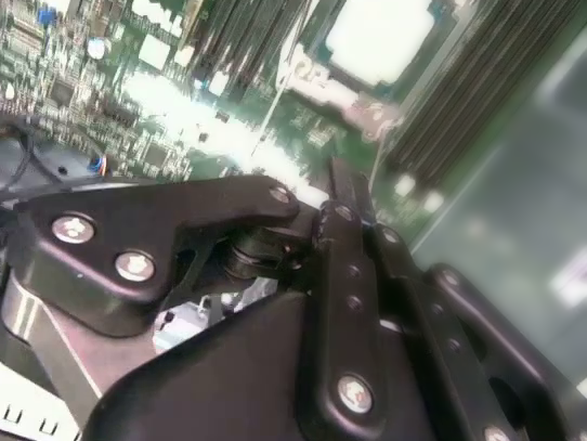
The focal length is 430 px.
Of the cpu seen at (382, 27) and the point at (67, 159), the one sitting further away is the point at (67, 159).
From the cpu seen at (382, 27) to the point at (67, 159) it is 202 millimeters.
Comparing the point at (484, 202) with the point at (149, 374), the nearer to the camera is the point at (149, 374).
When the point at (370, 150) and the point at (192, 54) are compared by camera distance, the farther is the point at (370, 150).
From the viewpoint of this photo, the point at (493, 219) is 215 millimeters away.
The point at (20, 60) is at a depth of 229 millimeters.
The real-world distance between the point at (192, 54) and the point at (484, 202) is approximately 171 millimeters.
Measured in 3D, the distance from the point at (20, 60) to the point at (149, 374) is 236 millimeters.
